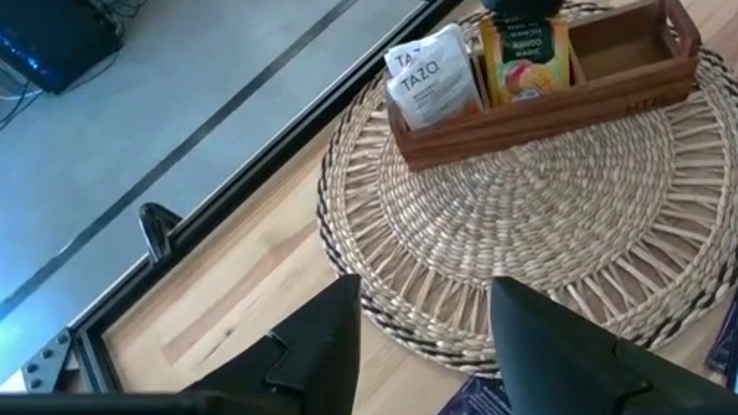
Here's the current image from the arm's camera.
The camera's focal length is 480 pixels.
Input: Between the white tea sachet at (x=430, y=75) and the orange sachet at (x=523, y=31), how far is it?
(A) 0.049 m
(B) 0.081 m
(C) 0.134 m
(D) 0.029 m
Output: (B) 0.081 m
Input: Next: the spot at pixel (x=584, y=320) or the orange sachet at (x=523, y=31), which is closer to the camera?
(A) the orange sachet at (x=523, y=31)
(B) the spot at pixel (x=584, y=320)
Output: (B) the spot at pixel (x=584, y=320)
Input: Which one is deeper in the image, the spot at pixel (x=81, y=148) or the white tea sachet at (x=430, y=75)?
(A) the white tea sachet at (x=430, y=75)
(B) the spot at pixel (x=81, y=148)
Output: (B) the spot at pixel (x=81, y=148)
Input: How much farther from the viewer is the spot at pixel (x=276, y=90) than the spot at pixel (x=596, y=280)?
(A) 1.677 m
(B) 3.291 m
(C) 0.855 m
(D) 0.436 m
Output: (A) 1.677 m
